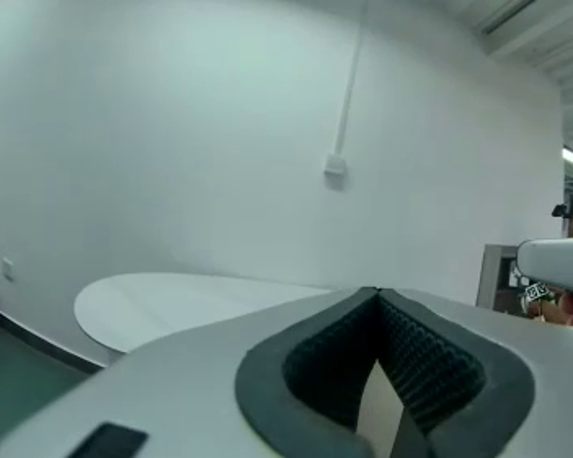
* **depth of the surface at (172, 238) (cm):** 111
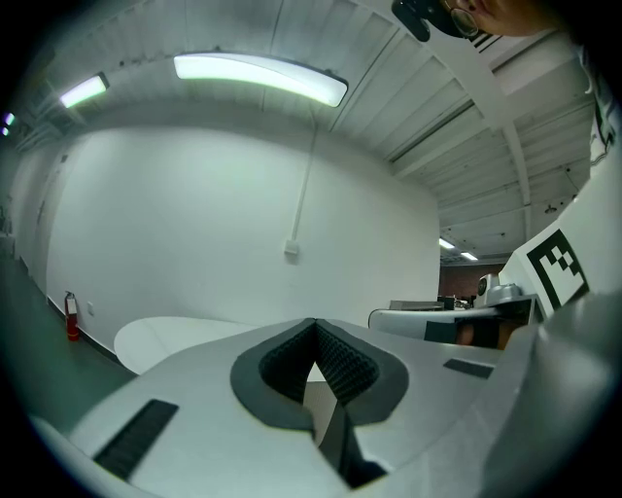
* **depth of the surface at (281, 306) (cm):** 108
